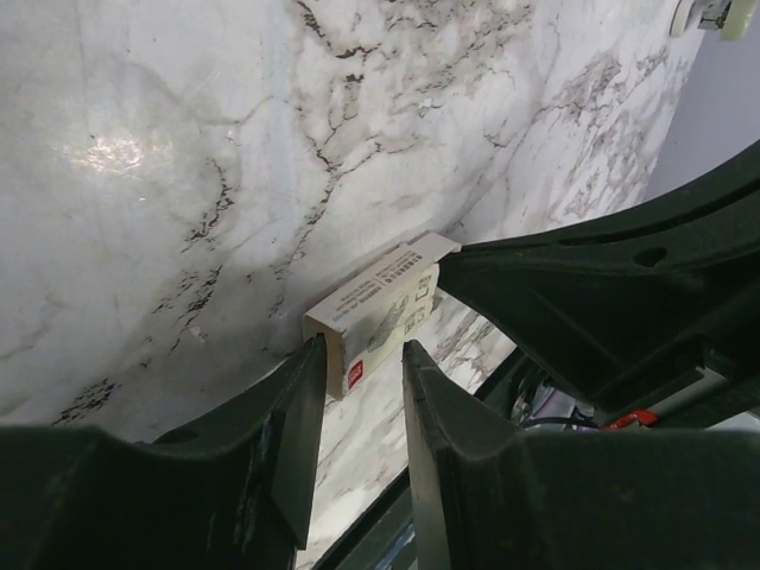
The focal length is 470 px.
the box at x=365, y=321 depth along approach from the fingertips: 6 mm
